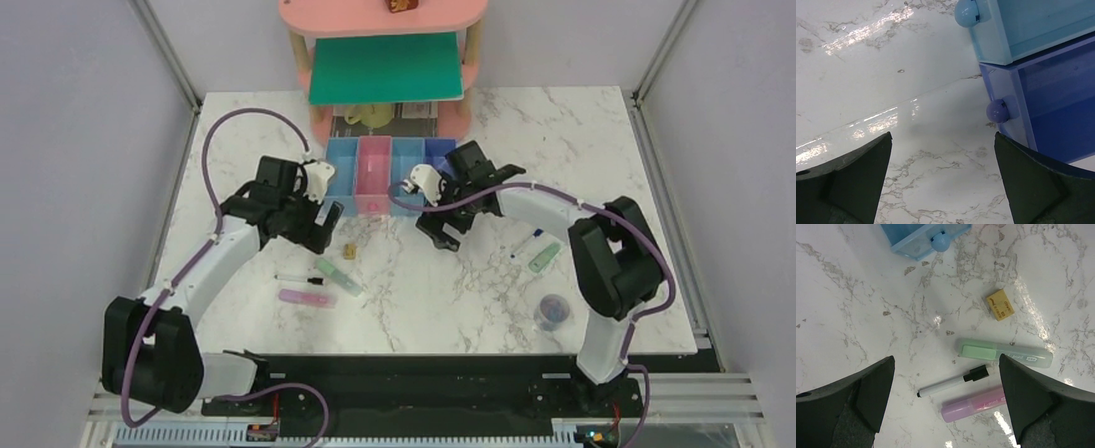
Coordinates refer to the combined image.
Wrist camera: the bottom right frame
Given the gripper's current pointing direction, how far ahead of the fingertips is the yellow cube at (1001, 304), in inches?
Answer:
Still 3.3in.
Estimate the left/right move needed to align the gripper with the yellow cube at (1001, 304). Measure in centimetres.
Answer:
About 6.4cm right, I think.
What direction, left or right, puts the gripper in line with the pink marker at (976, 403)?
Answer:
From what I can see, right.
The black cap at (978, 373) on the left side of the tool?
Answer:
No
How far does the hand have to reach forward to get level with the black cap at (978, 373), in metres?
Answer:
Something like 0.036m.
